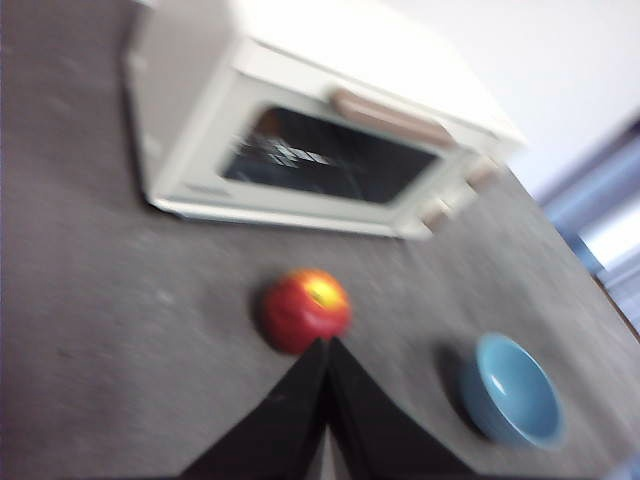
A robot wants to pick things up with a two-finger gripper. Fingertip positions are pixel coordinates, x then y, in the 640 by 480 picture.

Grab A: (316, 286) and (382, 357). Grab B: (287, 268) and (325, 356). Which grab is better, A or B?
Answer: B

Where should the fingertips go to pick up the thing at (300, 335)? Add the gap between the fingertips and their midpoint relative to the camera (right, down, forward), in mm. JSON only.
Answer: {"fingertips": [[269, 276], [339, 350]], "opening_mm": 90, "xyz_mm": [-21, 64, 400]}

